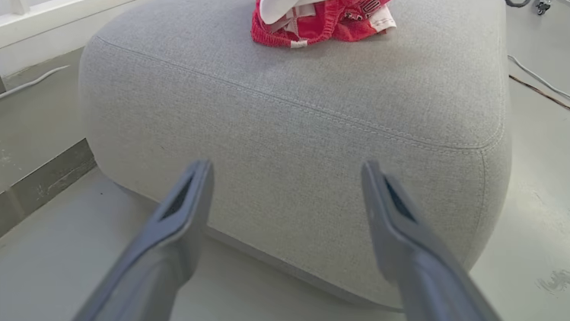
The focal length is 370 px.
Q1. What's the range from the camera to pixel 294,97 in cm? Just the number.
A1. 37.4

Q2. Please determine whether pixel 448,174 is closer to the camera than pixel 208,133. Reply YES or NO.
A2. YES

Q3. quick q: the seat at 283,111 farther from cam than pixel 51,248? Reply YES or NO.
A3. NO

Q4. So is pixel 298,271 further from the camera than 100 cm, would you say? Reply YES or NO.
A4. NO

